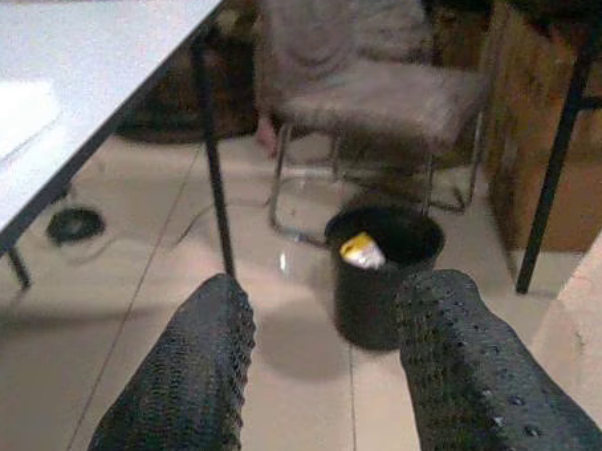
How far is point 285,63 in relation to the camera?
52.97 inches

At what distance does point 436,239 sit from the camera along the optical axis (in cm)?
117.4

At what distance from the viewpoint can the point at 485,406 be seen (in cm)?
6.3

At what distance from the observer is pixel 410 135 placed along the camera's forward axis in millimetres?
1216

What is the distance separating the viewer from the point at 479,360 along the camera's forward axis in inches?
2.73

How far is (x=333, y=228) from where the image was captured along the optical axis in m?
1.204

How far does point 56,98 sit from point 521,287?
3.780 ft

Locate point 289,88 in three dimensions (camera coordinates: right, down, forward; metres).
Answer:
(-0.029, -0.341, 1.368)

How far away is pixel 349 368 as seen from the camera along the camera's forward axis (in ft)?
3.878

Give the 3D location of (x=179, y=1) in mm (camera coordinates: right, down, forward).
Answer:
(-224, -411, 1005)

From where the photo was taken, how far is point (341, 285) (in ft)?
3.772

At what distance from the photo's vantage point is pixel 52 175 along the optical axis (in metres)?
0.465

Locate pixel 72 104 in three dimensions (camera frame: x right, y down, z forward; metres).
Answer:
(-0.259, -0.137, 0.607)
